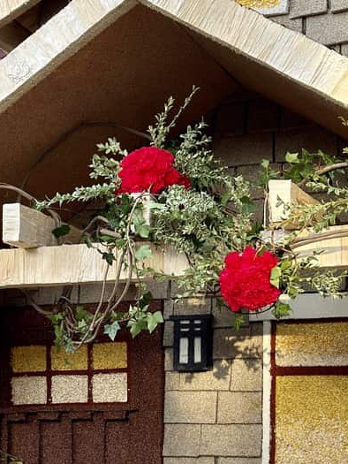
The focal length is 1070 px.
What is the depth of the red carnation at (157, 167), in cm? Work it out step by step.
Edges: (118, 179), (188, 179)
True span ≈ 31.0 cm
Apparent span = 188 − 118 = 70 px
Depth = focal length × true span / apparent span = 1070 × 31.0 / 70 = 473.9 cm
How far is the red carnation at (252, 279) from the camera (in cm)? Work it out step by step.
Edges: (248, 246), (248, 312)
True span ≈ 27.5 cm
Apparent span = 312 − 246 = 66 px
Depth = focal length × true span / apparent span = 1070 × 27.5 / 66 = 445.8 cm
